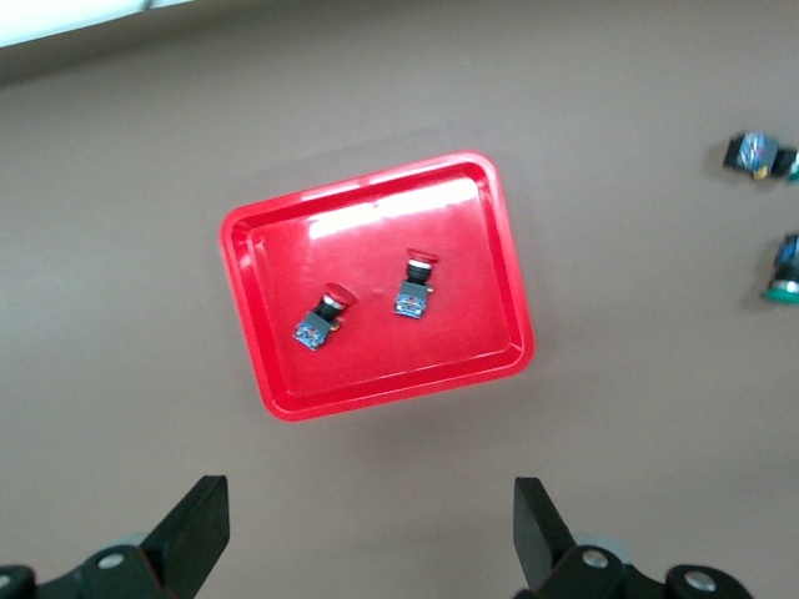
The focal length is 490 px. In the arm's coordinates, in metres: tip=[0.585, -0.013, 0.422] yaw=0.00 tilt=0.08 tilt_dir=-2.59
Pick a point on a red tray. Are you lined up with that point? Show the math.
Red tray: at (345, 233)
Where the gripper would land: (418, 312)
Offset right in the image ≈ -0.088 m
Offset up in the image ≈ 0.093 m
Image right, in the arm's axes = (cos(yaw), sin(yaw)) = (cos(0.00), sin(0.00)) = (1.000, 0.000)
Image up, in the arm's axes = (-sin(yaw), cos(yaw)) = (0.000, 1.000)
Move = offset right × image right + offset up × image up = -0.088 × (1.000, 0.000) + 0.093 × (0.000, 1.000) = (-0.088, 0.093) m
New position = tip + move = (0.585, -0.013) + (-0.088, 0.093) = (0.497, 0.080) m
Distance to move = √((-0.088)² + 0.093²) = 0.128 m
Lined up (within 0.02 m)? 0.128 ≥ 0.02, so no
